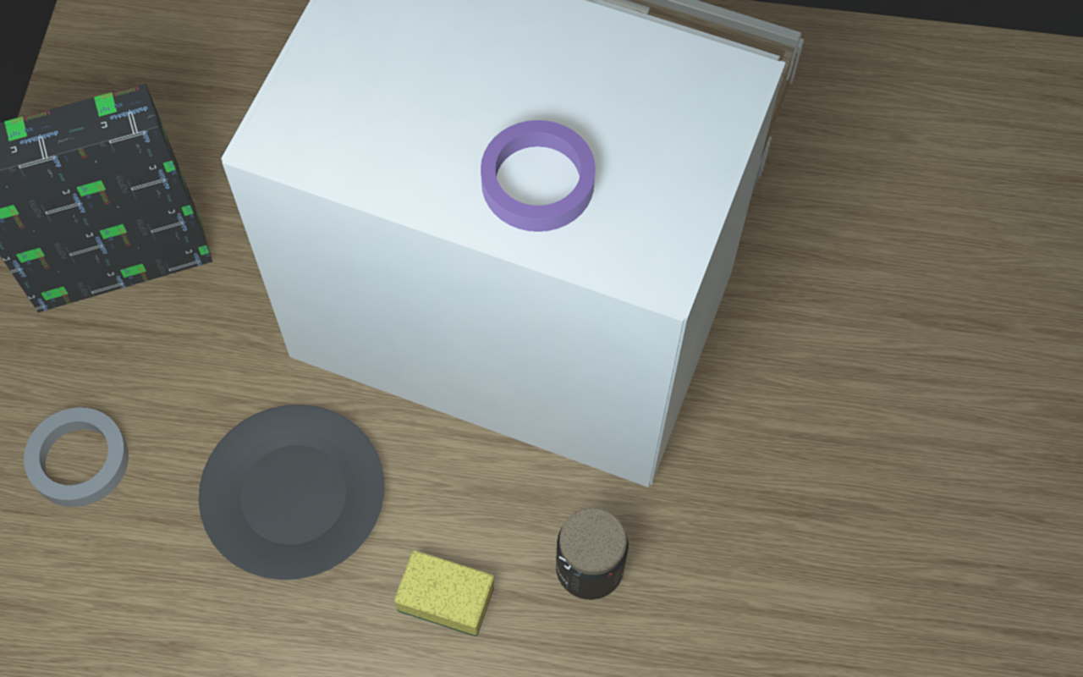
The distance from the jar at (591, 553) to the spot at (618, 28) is 0.53 m.
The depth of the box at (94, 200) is 1.61 m.
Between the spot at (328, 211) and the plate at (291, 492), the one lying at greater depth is the plate at (291, 492).
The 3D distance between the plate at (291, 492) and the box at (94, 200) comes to 0.38 m.
